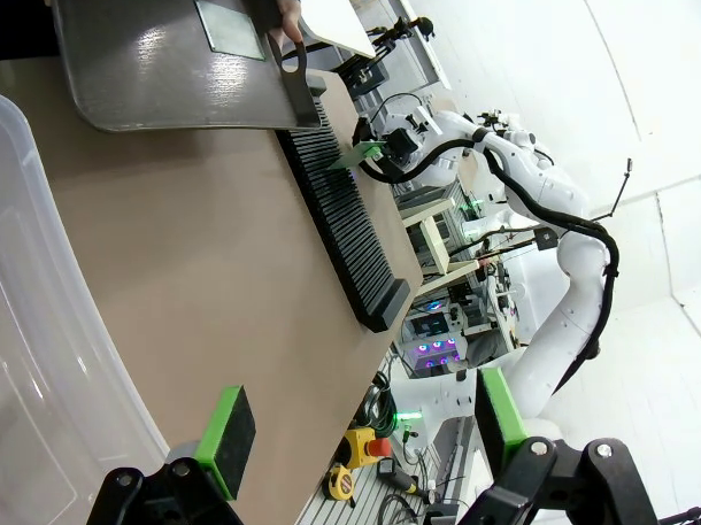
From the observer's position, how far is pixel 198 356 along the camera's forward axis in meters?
0.401

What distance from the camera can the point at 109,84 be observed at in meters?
0.284

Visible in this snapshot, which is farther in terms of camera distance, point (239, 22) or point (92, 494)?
point (239, 22)

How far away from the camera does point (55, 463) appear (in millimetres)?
233

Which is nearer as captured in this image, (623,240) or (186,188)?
(186,188)

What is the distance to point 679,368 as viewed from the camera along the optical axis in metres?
2.079

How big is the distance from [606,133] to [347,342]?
3.093 metres

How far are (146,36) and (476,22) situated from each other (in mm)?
3122

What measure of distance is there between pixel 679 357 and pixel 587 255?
2501 millimetres

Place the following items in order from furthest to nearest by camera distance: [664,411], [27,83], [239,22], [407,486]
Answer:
[664,411]
[407,486]
[239,22]
[27,83]

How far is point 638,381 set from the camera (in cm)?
218.9

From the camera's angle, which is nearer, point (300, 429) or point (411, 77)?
point (300, 429)

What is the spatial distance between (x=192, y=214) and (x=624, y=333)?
336.4cm

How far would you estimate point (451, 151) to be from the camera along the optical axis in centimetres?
84.4

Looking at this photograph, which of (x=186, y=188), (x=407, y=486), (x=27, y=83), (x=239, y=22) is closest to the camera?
(x=27, y=83)

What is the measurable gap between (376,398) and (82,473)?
2.442 feet

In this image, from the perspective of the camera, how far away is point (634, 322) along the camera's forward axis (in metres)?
2.861

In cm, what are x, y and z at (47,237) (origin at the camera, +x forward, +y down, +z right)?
(20.5, -1.6, -18.3)

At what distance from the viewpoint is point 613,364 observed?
250.1cm

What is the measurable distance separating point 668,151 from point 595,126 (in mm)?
689

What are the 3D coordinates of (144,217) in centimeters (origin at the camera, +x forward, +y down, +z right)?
(38.8, -4.6, -21.0)

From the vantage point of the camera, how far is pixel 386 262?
2.822 ft

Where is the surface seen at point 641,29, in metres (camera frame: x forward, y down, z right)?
(2.311, -1.837, 2.278)
